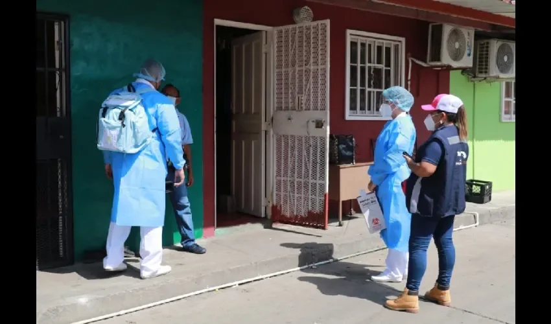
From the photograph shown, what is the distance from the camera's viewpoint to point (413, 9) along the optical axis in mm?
7695

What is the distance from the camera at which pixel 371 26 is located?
7.88 metres

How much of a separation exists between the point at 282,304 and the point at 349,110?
3.85 meters

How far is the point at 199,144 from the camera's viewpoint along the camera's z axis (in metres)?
6.14

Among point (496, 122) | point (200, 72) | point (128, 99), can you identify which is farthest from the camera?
point (496, 122)

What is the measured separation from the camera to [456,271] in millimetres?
5648

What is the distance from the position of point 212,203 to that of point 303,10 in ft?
8.89

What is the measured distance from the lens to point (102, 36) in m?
5.25

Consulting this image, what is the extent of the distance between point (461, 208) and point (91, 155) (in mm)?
3397

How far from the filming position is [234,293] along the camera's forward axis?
16.0 ft

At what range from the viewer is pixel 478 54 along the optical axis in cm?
959

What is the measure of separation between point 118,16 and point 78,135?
124cm

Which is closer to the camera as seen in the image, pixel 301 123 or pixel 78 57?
pixel 78 57

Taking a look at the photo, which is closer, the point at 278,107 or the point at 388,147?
the point at 388,147

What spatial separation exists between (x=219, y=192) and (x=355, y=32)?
303 centimetres

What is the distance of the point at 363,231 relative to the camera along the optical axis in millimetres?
6816

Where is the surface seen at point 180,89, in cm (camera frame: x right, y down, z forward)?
(-102, -78, 591)

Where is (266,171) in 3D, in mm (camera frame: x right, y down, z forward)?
(-114, 123, 7141)

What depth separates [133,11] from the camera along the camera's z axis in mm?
5477

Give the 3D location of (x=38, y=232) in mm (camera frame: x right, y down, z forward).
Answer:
(-2140, 641, 4945)

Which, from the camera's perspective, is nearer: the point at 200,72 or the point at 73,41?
the point at 73,41

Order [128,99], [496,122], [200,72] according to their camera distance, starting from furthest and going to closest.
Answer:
[496,122], [200,72], [128,99]

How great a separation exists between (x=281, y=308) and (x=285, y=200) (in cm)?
254
